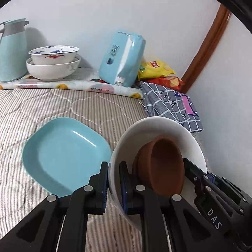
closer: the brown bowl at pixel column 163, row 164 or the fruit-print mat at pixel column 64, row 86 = brown bowl
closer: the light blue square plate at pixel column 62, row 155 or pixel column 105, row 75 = light blue square plate at pixel column 62, row 155
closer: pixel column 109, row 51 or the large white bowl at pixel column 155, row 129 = large white bowl at pixel column 155, row 129
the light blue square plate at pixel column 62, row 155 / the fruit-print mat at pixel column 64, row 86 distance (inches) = 8.6
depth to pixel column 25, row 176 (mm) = 144
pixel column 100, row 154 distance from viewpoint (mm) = 219
